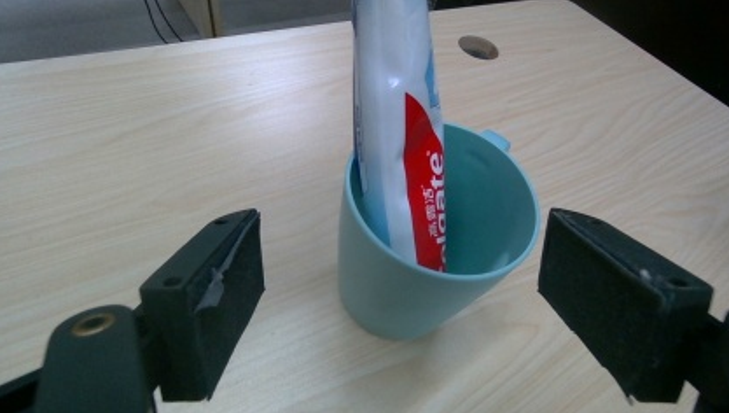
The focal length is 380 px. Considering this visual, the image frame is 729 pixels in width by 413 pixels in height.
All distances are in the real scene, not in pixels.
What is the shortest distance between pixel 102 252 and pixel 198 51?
211 millimetres

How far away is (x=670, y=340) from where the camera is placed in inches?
2.52

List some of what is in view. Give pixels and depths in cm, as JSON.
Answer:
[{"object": "light teal mug", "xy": [392, 300], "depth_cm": 17.2}]

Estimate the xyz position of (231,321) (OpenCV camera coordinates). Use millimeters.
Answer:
(-28, 24, 79)

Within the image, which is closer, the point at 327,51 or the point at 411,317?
the point at 411,317

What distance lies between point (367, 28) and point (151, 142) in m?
0.215

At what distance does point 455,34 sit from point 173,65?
1.021 feet

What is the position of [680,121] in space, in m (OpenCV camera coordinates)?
(0.353, -0.095, 0.420)

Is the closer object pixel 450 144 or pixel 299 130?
pixel 450 144

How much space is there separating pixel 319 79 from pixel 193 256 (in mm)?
309

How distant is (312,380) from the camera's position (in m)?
0.204

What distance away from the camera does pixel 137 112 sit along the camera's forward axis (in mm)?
294

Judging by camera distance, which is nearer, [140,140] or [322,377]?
[322,377]

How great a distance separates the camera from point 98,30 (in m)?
1.302

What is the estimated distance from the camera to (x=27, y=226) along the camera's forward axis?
0.227 m

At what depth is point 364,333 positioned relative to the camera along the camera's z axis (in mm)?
224

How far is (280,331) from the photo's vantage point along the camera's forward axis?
0.711 feet

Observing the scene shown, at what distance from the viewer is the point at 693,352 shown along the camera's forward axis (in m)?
0.064
